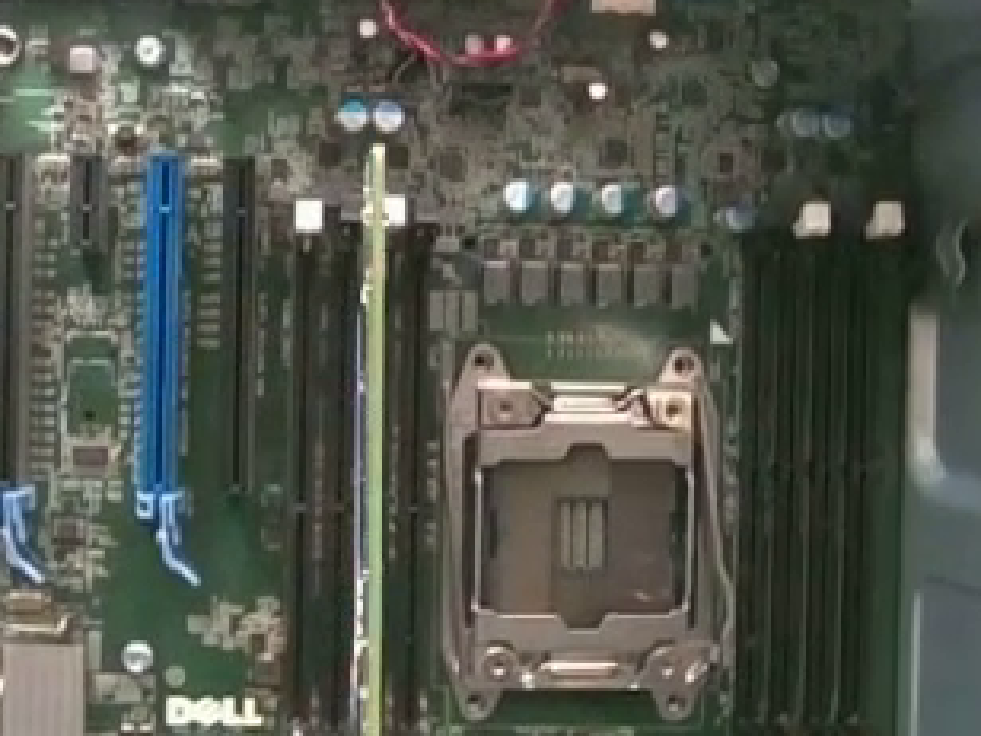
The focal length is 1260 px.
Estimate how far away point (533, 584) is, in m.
0.345
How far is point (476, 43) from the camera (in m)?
0.338
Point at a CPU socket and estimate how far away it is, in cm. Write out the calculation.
Location: (578, 511)
Endpoints: (579, 383), (579, 689)
Span in the image = 689 − 383 = 306 px
Actual span ≈ 8.4 cm
Depth = focal length × actual span ÷ span in the image = 1260 × 8.4 ÷ 306 = 34.6 cm
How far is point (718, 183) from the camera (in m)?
0.350
